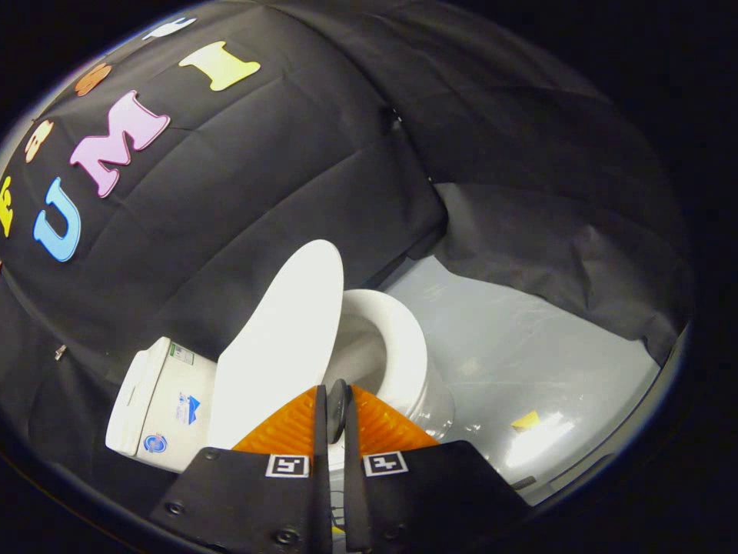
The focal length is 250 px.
Report the depth value at the tank at 164,400.
(a) 11.5 inches
(b) 5.9 inches
Answer:
a
How much more distant than pixel 147,375 is pixel 400,221?
(a) 19.8 inches
(b) 37.5 inches
Answer:
a
Find the distance between pixel 390,115 and the camera.
(a) 43.3 inches
(b) 24.3 inches
Answer:
b
Tell me whether pixel 467,417 is closer to the camera than pixel 159,311.
(a) Yes
(b) No
Answer:
a
